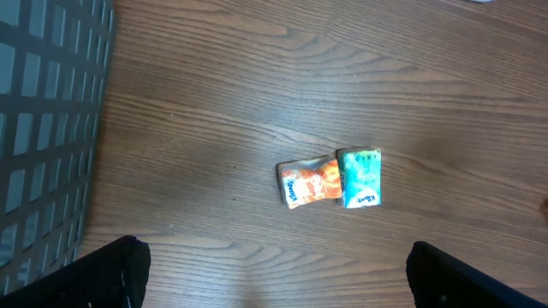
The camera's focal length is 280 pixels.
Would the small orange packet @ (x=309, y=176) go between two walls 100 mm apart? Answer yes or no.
yes
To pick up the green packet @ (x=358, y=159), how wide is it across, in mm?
Something like 51 mm.
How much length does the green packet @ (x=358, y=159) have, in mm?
Maybe 75 mm.
